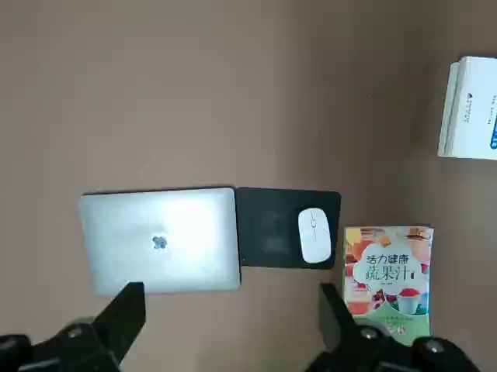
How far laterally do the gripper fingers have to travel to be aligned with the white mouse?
right 12.5 centimetres
